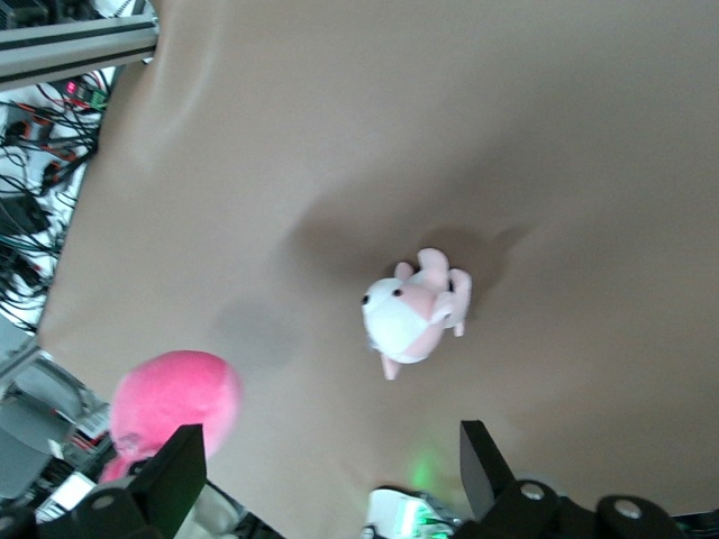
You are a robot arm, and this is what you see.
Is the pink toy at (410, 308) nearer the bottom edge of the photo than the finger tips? No.
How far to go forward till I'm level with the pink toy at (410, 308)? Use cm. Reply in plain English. 37.9 centimeters or so.
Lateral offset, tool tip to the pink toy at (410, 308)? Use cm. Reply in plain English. Something like 7.5 centimeters to the right.
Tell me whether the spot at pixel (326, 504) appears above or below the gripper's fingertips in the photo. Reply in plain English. The spot at pixel (326, 504) appears below the gripper's fingertips in the photo.
